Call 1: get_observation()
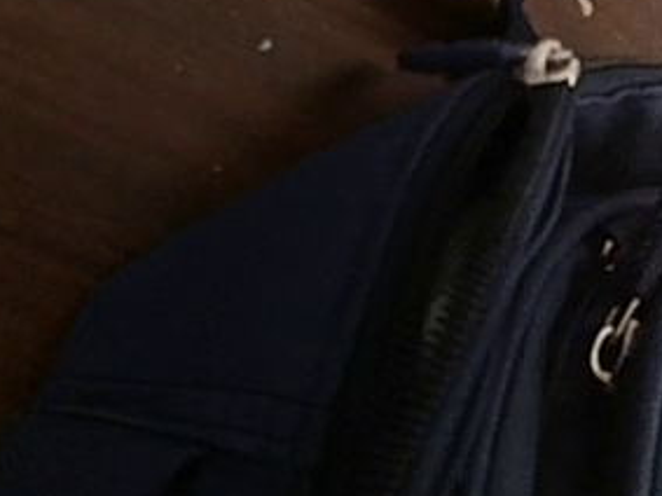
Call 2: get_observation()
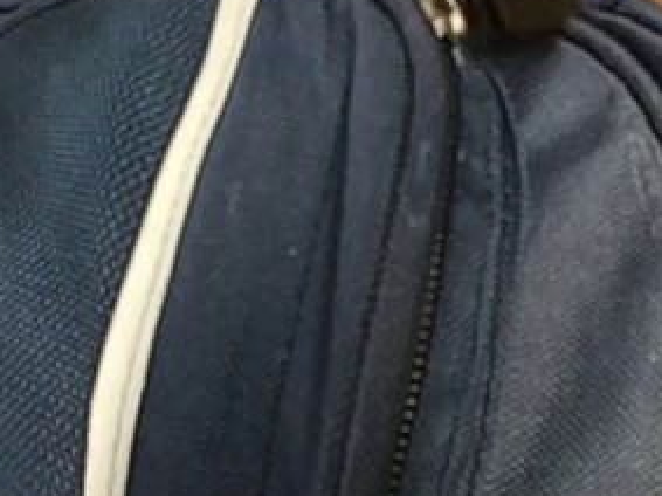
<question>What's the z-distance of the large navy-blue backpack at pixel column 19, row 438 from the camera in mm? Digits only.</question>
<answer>138</answer>
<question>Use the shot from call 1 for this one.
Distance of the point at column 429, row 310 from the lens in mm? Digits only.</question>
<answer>105</answer>
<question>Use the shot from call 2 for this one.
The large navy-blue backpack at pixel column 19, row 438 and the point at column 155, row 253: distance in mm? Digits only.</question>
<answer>46</answer>
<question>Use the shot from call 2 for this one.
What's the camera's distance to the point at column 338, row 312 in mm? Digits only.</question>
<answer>113</answer>
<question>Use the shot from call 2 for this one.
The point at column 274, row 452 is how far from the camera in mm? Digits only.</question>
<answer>114</answer>
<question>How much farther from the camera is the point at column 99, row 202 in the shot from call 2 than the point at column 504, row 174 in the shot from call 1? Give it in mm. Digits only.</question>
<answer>29</answer>
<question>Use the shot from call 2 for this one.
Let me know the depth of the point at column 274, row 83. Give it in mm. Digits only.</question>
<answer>131</answer>
